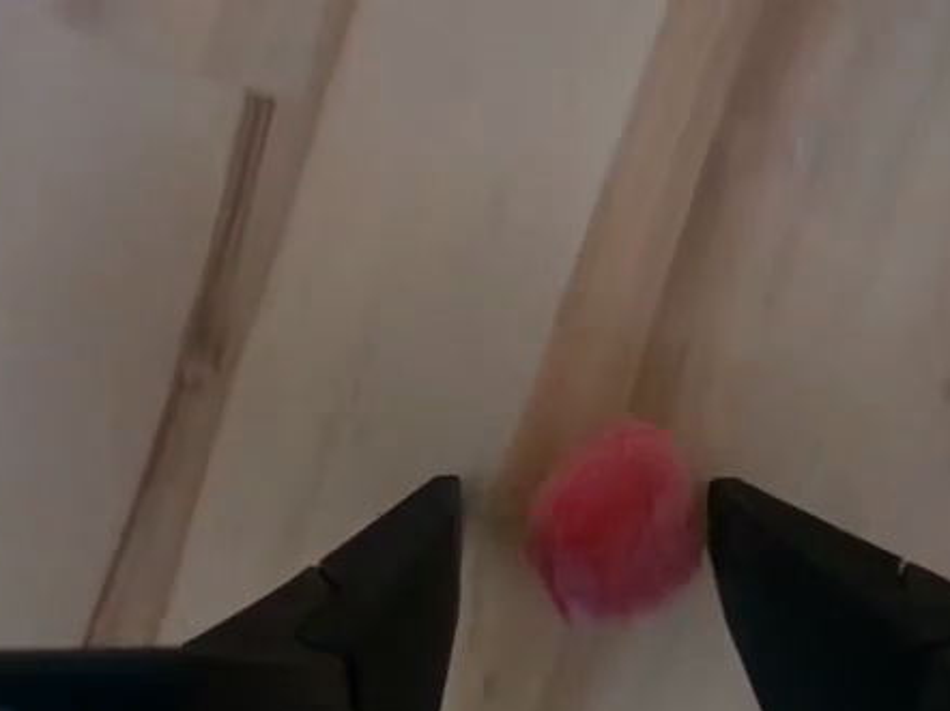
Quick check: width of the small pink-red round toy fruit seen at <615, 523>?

Approximately 27 mm

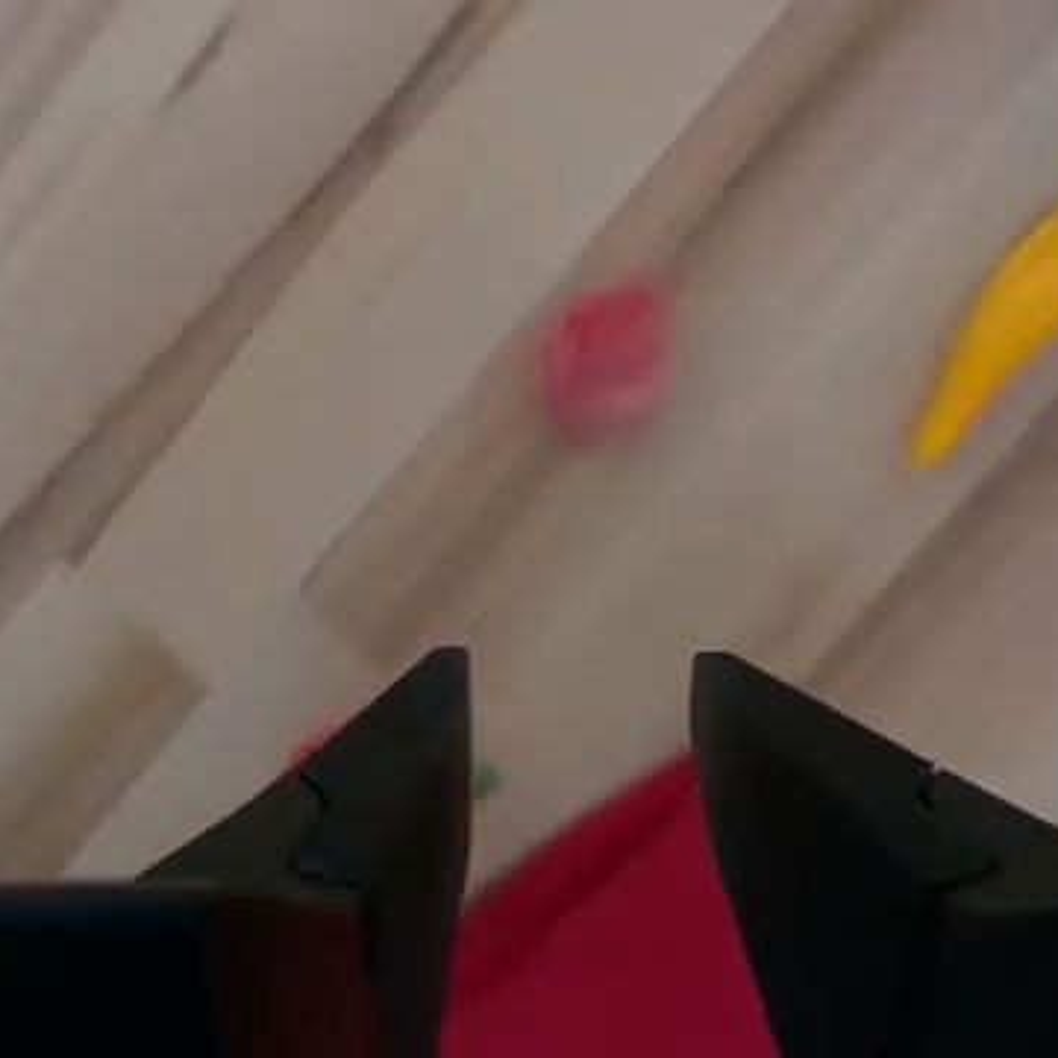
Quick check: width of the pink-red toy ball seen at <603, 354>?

Approximately 27 mm

